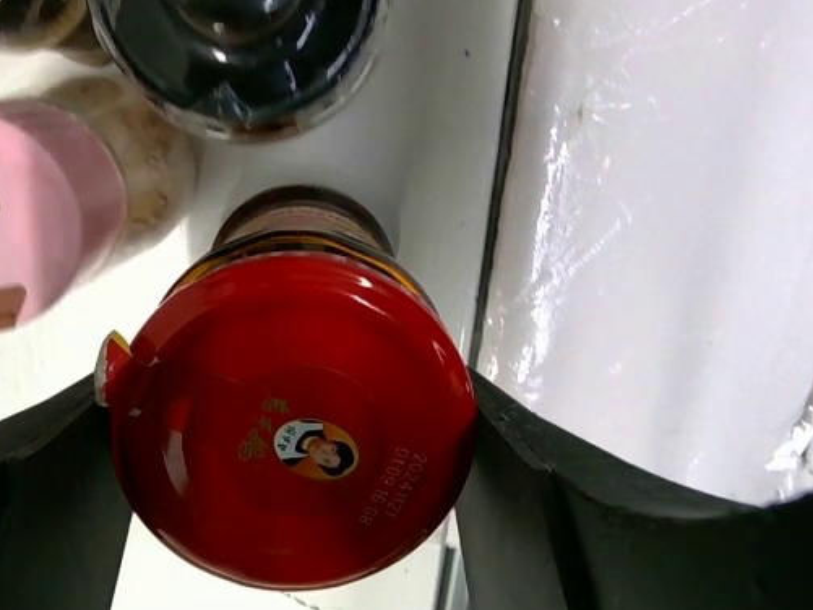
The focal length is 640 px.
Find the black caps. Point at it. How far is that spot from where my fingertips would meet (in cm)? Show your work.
Where the fingertips would meet: at (296, 372), depth ≈ 14.9 cm
Black caps: at (234, 4), depth ≈ 11.0 cm
Ahead = object depth - fingertip depth = 11.0 - 14.9 = -3.9 cm
Right of the fingertips ≈ -0.9 cm
Down from the fingertips ≈ -6.8 cm
Straight-line distance = sqrt(ahead^2 + right^2 + down^2) = sqrt((-3.9)^2 + (-0.9)^2 + (-6.8)^2) = 7.9 cm
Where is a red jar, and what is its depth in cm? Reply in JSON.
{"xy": [291, 425], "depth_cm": 10.9}
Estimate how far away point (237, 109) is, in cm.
12.1
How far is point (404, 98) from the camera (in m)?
0.224
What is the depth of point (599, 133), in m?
0.230
